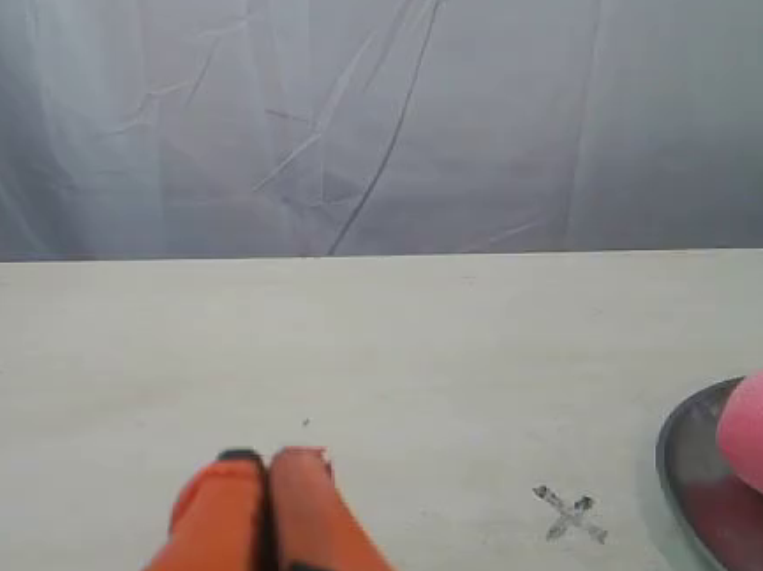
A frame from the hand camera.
<question>What left-right shift would put the TCP in line with the plate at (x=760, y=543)?
A. left by 22.7 cm
B. right by 22.7 cm</question>
<answer>B.</answer>
<question>How far above or below the gripper's pointing line does the plate sit in the in-hand camera?
A. down by 18.3 cm
B. up by 18.3 cm</question>
<answer>A.</answer>
<question>How far in the gripper's pointing direction does the plate lie beyond the fingertips?
A. 23.4 cm
B. 4.9 cm
C. 10.7 cm
D. 51.0 cm</question>
<answer>A.</answer>
